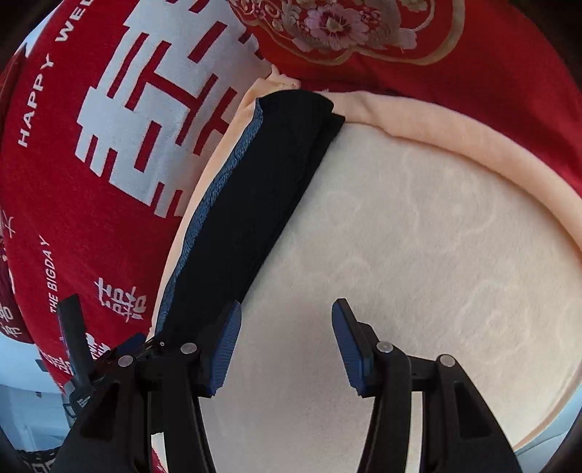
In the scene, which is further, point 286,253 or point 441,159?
point 286,253

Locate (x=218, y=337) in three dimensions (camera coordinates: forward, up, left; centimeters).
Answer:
(8.5, -3.7, 2.8)

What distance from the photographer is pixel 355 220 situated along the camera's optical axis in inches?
7.00

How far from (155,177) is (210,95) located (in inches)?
5.95

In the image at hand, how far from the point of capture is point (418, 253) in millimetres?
143

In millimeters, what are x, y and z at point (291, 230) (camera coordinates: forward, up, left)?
(213, 17, -6)

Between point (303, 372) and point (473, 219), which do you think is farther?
point (303, 372)

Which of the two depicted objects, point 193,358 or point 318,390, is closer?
point 193,358

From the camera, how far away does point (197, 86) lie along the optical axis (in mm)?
243

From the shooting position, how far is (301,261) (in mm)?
200

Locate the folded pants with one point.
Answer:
(255, 204)

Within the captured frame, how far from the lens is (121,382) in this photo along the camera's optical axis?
5.2 centimetres

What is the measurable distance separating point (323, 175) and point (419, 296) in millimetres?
137

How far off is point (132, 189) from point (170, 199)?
0.070m

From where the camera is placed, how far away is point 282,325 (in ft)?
0.638

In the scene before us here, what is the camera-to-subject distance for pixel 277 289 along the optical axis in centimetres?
20.8

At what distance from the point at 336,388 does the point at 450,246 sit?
140 millimetres

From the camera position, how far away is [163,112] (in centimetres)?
24.6
